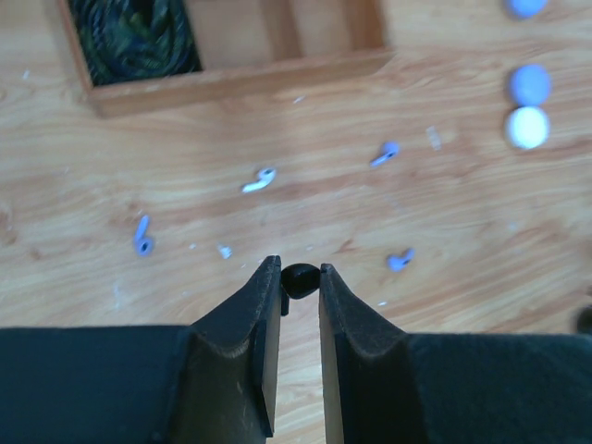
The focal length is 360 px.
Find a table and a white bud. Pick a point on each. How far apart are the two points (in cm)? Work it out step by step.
Table: at (481, 315), depth ≈ 40.4 cm
White bud: at (260, 180), depth ≈ 32.7 cm
Difference in the image plane ≈ 27.9 cm
Depth difference = 40.4 − 32.7 = 7.7 cm
Distance = √(difference in the image plane² + depth difference²) = √(27.9² + 7.7²) = 28.9 cm
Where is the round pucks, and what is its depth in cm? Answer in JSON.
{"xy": [527, 128], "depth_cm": 41.1}
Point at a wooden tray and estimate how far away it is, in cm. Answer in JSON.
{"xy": [232, 83], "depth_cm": 29.3}
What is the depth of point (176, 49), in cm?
26.2
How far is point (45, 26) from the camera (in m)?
0.284
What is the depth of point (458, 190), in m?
0.400
